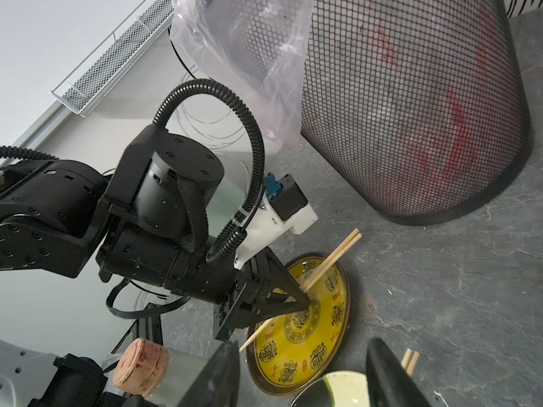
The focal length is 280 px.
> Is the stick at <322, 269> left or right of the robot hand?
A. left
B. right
B. right
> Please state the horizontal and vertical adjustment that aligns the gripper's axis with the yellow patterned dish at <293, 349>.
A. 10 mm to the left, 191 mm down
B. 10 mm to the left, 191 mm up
A. 10 mm to the left, 191 mm down
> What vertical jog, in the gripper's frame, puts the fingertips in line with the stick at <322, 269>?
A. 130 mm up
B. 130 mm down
B. 130 mm down
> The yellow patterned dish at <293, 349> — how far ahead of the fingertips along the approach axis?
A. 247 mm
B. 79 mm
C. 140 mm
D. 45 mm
C. 140 mm
